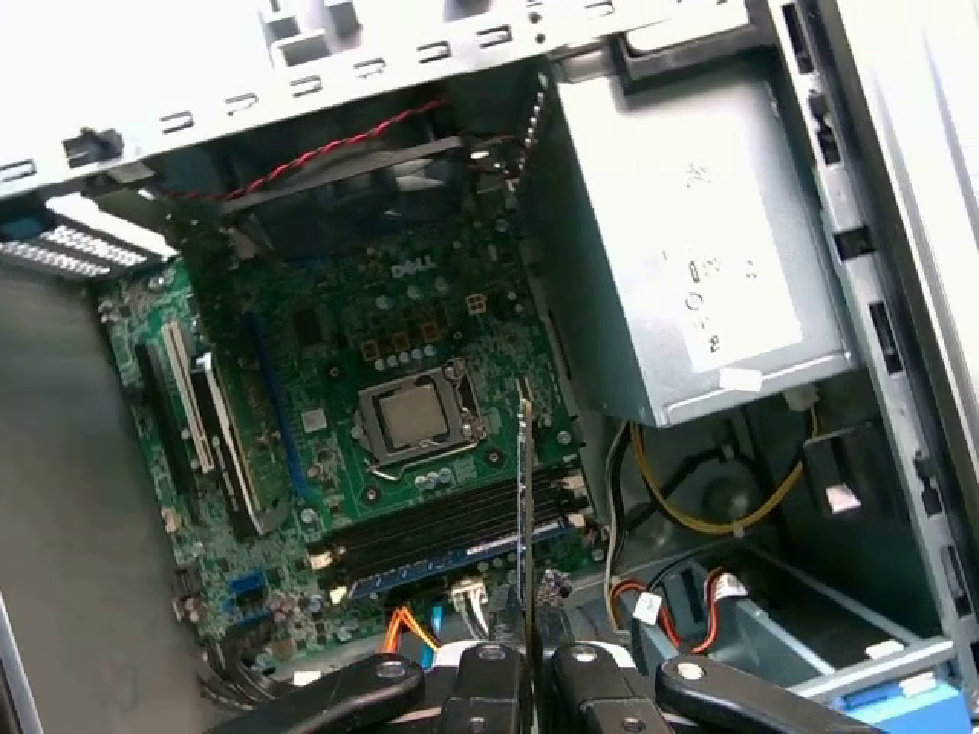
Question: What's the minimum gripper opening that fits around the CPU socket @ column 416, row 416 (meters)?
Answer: 0.047 meters

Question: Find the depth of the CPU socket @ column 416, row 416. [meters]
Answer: 0.352 meters

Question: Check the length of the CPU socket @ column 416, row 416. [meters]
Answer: 0.068 meters

